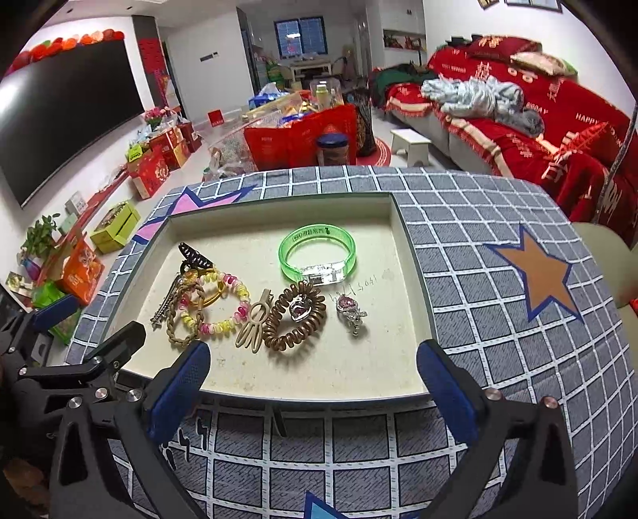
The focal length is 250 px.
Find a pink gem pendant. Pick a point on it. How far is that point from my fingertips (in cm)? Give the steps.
Where the fingertips would meet: pixel (314, 340), depth ≈ 12.9 cm
Pink gem pendant: pixel (346, 305), depth ≈ 19.4 cm
Ahead = object depth − fingertip depth = 19.4 − 12.9 = 6.5 cm
Right of the fingertips ≈ 2.6 cm
Down from the fingertips ≈ -1.1 cm
Distance = √(ahead² + right² + down²) = √(6.5² + 2.6² + (-1.1)²) = 7.1 cm
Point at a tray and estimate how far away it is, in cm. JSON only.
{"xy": [333, 366], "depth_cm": 17.1}
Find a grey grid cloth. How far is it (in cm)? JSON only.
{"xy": [377, 462], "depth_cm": 12.3}
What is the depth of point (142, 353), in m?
0.192
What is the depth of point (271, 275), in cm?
23.5
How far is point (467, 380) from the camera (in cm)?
6.9
